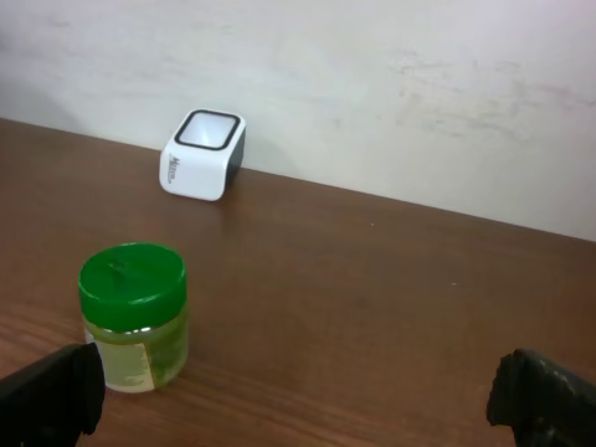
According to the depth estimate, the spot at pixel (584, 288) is 47.3 centimetres from the camera.
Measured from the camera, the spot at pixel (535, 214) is 58.7 centimetres away.
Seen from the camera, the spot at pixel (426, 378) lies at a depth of 32.5 centimetres.
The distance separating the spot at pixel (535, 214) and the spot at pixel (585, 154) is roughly 10.1 centimetres.
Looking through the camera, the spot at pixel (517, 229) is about 58.9 centimetres away.
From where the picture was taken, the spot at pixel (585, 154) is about 53.3 centimetres away.
